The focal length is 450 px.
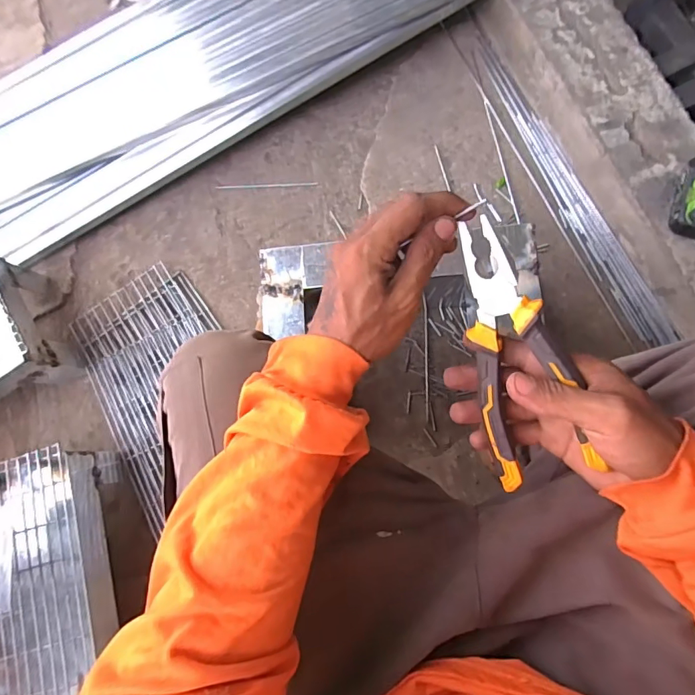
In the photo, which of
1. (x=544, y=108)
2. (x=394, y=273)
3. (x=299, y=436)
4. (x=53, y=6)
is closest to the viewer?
(x=299, y=436)

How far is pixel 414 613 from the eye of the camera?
35.0cm

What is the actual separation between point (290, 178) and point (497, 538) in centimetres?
75.8

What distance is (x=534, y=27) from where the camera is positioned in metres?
0.761

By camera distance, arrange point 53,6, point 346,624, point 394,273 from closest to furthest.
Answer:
point 394,273 → point 346,624 → point 53,6

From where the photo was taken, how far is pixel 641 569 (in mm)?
323

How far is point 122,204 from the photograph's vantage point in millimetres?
900

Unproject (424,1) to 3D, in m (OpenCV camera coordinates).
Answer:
(0.127, -0.573, 0.751)

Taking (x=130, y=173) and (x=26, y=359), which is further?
(x=130, y=173)

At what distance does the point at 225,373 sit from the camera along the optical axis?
0.337 metres

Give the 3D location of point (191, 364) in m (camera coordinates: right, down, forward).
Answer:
(-0.117, 0.013, 0.339)

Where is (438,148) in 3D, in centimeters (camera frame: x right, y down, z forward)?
(17.4, -37.8, 86.4)

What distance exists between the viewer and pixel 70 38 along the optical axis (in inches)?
38.78

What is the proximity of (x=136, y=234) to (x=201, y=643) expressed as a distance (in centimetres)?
83.9

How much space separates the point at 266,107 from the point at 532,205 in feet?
1.713

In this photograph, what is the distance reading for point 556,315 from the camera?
80.0cm

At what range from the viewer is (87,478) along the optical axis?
0.733 m

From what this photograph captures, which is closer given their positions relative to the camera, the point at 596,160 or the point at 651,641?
the point at 651,641

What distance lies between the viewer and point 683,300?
0.719 m

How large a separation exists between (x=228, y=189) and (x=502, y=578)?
824 mm

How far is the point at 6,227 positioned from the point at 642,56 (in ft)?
3.937

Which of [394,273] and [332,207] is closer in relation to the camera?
[394,273]

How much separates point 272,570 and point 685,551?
254 mm
